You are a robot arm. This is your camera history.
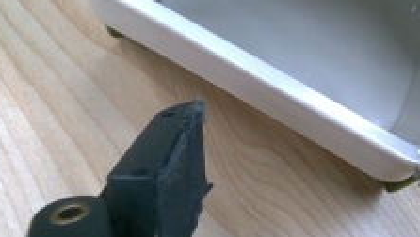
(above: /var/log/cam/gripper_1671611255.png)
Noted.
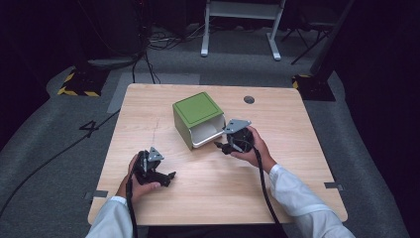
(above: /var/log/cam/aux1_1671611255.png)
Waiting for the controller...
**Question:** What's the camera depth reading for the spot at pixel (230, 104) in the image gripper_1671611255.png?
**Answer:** roughly 18.7 centimeters

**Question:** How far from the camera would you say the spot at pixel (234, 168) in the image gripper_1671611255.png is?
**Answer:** roughly 17.4 centimeters

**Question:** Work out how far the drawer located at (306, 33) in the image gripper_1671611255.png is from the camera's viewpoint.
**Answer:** roughly 20.6 centimeters

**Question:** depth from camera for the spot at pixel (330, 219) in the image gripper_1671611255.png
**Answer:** roughly 16.7 centimeters

